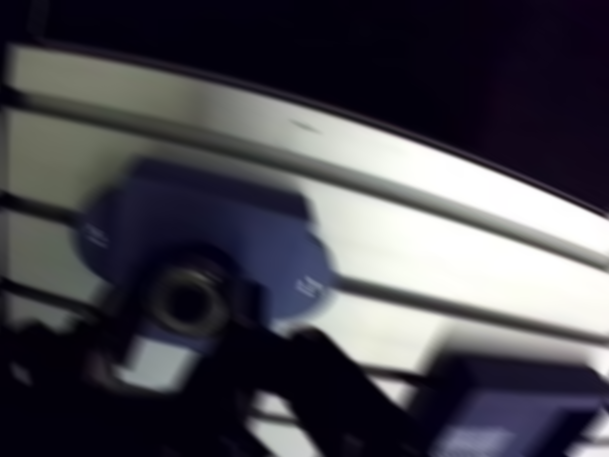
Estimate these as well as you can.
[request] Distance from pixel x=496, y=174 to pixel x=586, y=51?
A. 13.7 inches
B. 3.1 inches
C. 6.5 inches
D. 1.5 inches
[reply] B
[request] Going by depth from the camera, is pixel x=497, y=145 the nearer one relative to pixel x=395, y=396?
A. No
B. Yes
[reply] B
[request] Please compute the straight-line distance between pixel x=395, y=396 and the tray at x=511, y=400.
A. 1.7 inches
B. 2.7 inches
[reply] B
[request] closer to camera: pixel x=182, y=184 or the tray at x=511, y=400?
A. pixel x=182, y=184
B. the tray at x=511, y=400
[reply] A
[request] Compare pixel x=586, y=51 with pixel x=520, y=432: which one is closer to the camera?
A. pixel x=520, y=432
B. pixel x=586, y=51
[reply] B
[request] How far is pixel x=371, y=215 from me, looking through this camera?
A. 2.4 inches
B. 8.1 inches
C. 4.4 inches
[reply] B
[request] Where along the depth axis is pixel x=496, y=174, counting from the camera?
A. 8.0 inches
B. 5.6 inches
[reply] A
